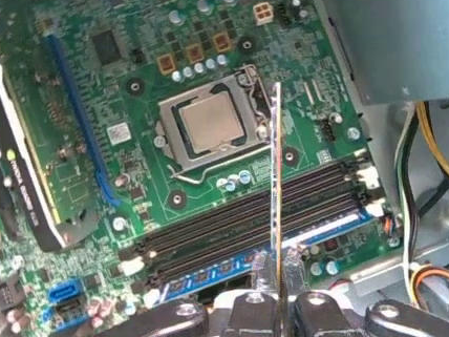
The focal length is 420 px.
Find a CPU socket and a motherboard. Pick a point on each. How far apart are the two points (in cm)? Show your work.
CPU socket: at (216, 122), depth ≈ 25.7 cm
Motherboard: at (102, 97), depth ≈ 26.0 cm
Gap across the image ≈ 7.4 cm
Depth gap = 26.0 − 25.7 = 0.3 cm
Straight-line distance = √(gap across the image² + depth gap²) = √(7.4² + 0.3²) = 7.4 cm
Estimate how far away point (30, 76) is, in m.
0.209
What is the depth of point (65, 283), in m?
0.249
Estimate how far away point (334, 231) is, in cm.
23.7
